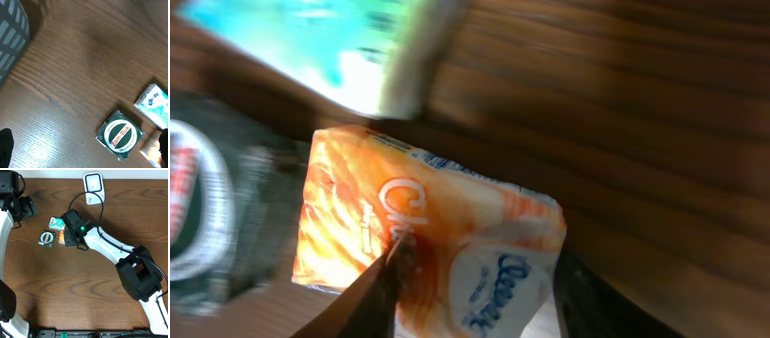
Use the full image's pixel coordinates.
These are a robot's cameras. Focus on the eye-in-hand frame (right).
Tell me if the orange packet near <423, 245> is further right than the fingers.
No
